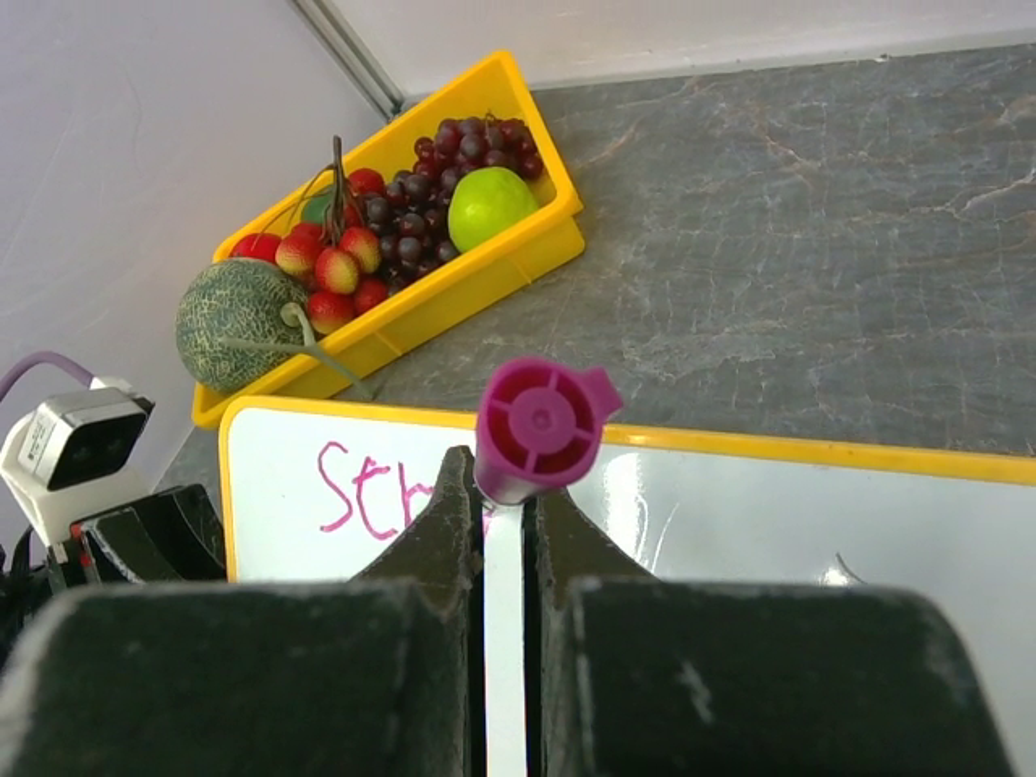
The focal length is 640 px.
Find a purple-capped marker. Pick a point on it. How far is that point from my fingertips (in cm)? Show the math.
Where the fingertips would meet: at (505, 467), depth ≈ 14.9 cm
Purple-capped marker: at (544, 411), depth ≈ 7.9 cm
Forward = object depth - fingertip depth = 7.9 - 14.9 = -7.0 cm
Right of the fingertips ≈ 0.6 cm
Down from the fingertips ≈ -1.5 cm
Distance = sqrt(forward^2 + right^2 + down^2) = sqrt((-7.0)^2 + 0.6^2 + (-1.5)^2) = 7.2 cm
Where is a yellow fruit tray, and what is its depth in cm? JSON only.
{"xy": [544, 242], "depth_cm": 46.5}
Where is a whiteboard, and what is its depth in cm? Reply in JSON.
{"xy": [326, 478], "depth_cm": 26.4}
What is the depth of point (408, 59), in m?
0.74
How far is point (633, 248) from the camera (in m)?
0.47
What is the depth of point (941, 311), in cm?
34.0
